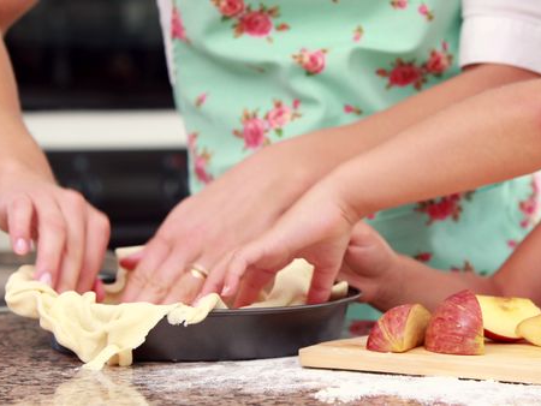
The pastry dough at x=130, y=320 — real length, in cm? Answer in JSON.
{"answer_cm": 25.6}
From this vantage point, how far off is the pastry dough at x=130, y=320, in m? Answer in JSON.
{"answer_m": 1.477}
